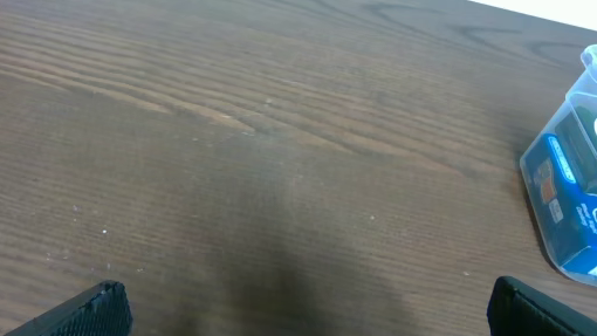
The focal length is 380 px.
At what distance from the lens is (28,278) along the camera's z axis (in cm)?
18.6

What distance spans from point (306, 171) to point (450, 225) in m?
0.103

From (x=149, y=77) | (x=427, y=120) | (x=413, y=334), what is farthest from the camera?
(x=427, y=120)

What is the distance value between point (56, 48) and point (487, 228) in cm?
35.3

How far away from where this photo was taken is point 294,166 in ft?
0.862

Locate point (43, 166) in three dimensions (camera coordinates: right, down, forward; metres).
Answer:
(-0.154, -0.001, 0.229)

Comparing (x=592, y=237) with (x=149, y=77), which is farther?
(x=149, y=77)

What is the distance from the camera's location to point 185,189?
0.236 metres

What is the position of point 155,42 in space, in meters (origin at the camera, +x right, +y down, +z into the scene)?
(-0.125, -0.109, 0.330)

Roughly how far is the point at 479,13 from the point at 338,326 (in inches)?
18.10

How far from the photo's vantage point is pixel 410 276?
8.74 inches

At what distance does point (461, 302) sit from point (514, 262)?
0.176ft

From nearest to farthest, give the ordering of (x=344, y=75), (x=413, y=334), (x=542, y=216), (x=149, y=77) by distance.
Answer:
(x=413, y=334), (x=542, y=216), (x=149, y=77), (x=344, y=75)

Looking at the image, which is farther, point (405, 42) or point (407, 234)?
point (405, 42)

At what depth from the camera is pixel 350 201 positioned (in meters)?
0.251

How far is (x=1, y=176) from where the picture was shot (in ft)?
0.722

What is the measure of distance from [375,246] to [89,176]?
0.179 m

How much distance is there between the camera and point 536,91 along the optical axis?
384 millimetres

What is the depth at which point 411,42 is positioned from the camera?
1.334ft

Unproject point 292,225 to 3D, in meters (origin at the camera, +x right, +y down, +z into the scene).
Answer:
(-0.004, 0.035, 0.231)

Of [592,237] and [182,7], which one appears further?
[182,7]

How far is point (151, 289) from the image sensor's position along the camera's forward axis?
0.192 metres

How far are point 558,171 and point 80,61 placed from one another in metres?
0.361
